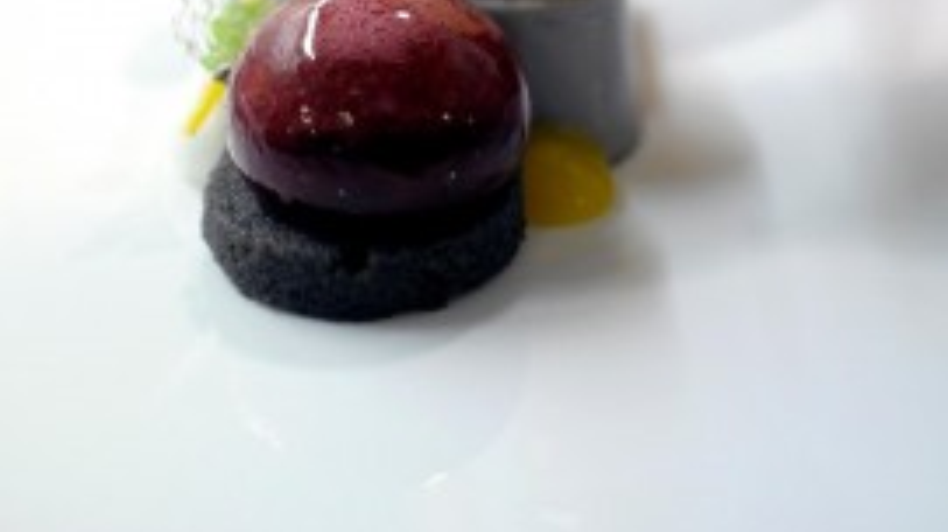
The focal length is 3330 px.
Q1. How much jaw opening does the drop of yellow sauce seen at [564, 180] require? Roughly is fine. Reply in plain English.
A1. About 1 cm, judging by the image.

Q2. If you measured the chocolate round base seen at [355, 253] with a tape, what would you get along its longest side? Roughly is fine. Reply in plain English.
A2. 3 cm or so.

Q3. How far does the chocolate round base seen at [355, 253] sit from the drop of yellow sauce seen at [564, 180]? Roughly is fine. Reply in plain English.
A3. That's roughly 3 cm.

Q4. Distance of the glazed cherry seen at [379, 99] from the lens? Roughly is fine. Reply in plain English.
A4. Depth: 30 cm.

